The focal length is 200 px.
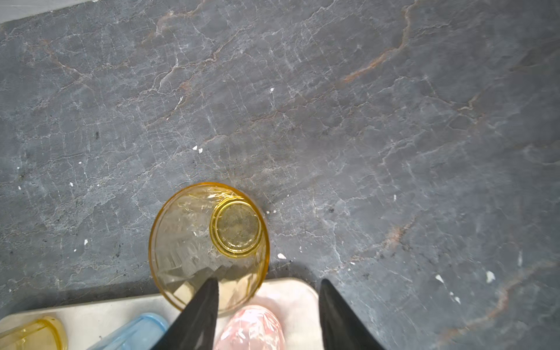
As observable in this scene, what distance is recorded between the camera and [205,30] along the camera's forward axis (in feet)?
0.794

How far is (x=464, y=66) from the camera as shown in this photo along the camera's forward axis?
0.213 meters

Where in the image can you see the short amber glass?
(193, 242)

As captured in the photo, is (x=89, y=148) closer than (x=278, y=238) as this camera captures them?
No

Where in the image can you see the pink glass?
(251, 327)

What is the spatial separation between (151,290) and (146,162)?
0.455 feet

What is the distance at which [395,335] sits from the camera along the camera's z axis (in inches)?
7.88

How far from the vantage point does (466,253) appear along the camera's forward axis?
0.200 m

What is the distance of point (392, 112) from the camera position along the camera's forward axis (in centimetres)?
21.6

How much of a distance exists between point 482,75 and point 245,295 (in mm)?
311

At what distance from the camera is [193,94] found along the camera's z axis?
23.7cm

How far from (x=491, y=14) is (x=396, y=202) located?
0.719 ft

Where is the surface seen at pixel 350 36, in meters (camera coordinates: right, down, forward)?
(0.093, -0.150, 0.226)

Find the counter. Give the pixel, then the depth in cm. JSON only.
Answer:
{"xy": [394, 136], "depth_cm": 21.4}

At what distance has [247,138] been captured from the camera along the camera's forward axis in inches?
8.96

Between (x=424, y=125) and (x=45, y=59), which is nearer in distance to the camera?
(x=424, y=125)

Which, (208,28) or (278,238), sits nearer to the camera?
(278,238)

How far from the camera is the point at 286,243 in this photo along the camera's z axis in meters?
0.216

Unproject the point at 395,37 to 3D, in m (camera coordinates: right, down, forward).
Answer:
(0.143, -0.146, 0.222)

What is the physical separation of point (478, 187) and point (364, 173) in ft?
0.375
